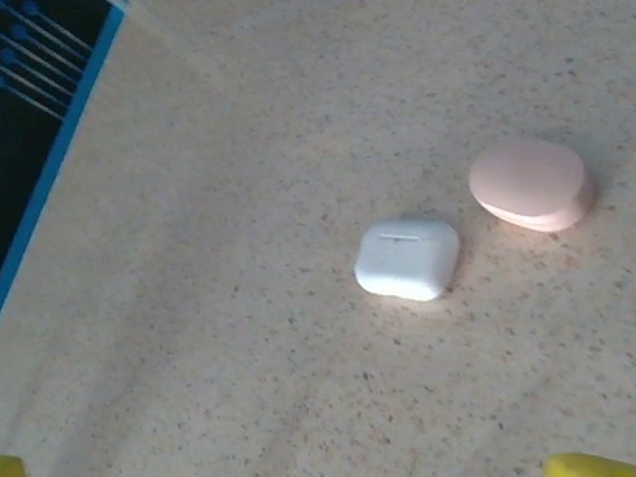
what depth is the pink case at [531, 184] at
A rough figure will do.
11 inches or so.
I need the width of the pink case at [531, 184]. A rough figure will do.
That'd be about 2 inches.
